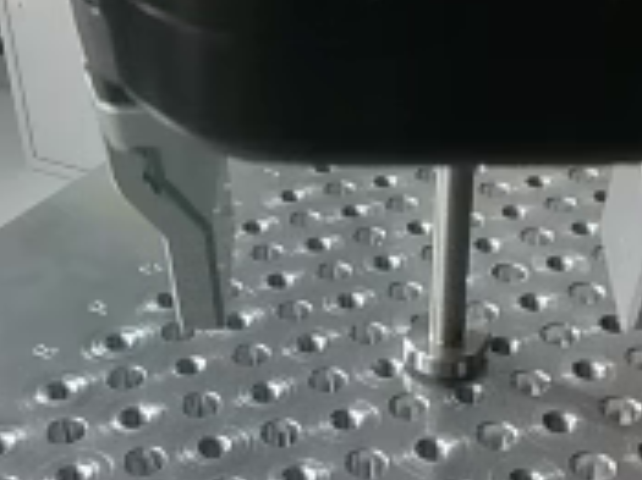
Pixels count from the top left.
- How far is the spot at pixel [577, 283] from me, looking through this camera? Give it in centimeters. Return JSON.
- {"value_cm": 28.0}
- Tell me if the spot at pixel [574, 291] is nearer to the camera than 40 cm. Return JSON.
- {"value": true}
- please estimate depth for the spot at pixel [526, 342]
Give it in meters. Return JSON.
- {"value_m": 0.259}
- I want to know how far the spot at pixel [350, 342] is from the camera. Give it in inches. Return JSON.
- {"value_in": 10.3}
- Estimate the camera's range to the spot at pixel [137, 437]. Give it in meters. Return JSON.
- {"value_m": 0.233}
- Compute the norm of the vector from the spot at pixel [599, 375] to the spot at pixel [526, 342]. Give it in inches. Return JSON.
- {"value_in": 0.7}
